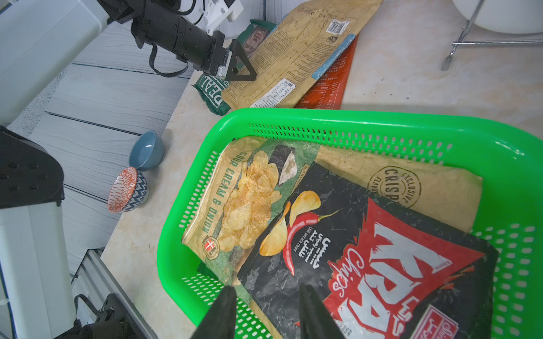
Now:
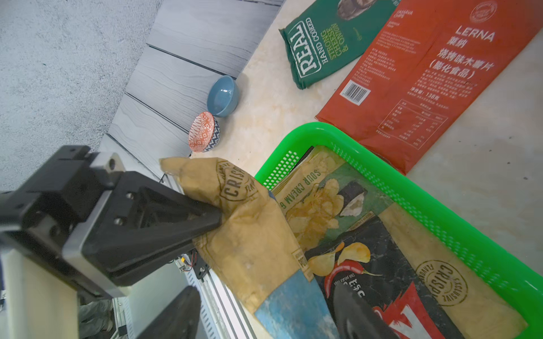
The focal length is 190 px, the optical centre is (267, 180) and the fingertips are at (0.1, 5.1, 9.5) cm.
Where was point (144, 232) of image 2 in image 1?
out of view
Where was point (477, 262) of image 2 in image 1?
[416, 144]
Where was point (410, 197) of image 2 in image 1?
[333, 128]
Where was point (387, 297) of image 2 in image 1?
[354, 228]
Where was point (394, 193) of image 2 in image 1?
[319, 132]
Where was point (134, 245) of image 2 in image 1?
out of view
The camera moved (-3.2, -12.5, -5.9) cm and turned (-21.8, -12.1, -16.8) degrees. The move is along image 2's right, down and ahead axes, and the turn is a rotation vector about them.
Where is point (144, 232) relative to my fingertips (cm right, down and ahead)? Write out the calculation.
Same point in image 1: out of view, so can't triangulate
Estimated depth ≈ 11.9 cm
Right of the camera ≈ -7.7 cm
Down from the camera ≈ 3.0 cm
From the fingertips = (right, down, depth) - fingertips = (-7.7, 3.0, 11.9) - (0.1, 5.1, 9.5) = (-7.8, -2.1, 2.4) cm
If I closed now, would that point be between the fingertips? no
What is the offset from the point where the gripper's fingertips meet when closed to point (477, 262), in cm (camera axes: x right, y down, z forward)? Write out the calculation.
Same point in image 1: (416, 144)
Lens distortion: small
Without the rotation = (416, 144) rotated by (21.8, 12.1, 16.8) degrees = (541, 114)
Parallax in y = 114 - 262 = -148 px
Pixels from centre = 114 - 180 = -66 px
Depth = (focal length × move down - pixels from centre × move ahead) / parallax = (190 × (-12.5) - (-66) × (-5.9)) / (-148) = (-2375 - 389.4) / (-148) = -2764.4 / (-148) = 18.7 cm
Right of the camera ≈ 20.7 cm
Down from the camera ≈ 7.4 cm
From the fingertips = (right, down, depth) - fingertips = (20.7, 7.4, 18.7) - (0.1, 5.1, 9.5) = (20.6, 2.3, 9.2) cm
If I closed now, would that point be between the fingertips? no
